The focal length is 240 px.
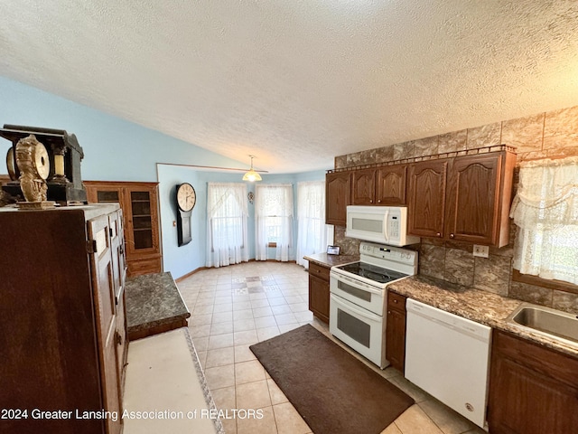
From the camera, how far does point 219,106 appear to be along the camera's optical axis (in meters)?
2.39

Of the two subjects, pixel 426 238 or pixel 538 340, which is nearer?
pixel 538 340

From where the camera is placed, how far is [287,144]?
10.4 ft

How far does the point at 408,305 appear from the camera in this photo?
2049 millimetres

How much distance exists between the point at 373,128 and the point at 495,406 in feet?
7.87

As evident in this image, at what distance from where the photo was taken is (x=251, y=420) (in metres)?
1.86

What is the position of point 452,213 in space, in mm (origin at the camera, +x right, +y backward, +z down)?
(1428, -2062, -28)

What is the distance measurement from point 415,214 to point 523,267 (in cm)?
87

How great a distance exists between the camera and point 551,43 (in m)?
1.15

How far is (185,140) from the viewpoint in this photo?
4.08 m

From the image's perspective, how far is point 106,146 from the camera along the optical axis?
3494 millimetres

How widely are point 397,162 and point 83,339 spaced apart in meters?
2.96

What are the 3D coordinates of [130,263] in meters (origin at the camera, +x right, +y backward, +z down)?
(-2.47, -3.67, 0.73)

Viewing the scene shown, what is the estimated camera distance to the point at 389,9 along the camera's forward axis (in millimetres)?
1076

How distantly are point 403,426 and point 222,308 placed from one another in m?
2.72

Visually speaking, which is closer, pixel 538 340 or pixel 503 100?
pixel 538 340

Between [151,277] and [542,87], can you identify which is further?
[151,277]

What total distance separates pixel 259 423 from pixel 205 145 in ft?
12.6

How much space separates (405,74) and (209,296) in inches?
163

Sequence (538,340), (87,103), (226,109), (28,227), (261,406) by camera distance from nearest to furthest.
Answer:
(28,227) → (538,340) → (261,406) → (226,109) → (87,103)

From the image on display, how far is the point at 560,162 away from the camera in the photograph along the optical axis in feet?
5.46

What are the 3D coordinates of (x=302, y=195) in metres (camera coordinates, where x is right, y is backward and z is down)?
(0.31, -5.53, -0.50)

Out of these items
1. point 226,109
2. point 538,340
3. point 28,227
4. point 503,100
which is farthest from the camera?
point 226,109
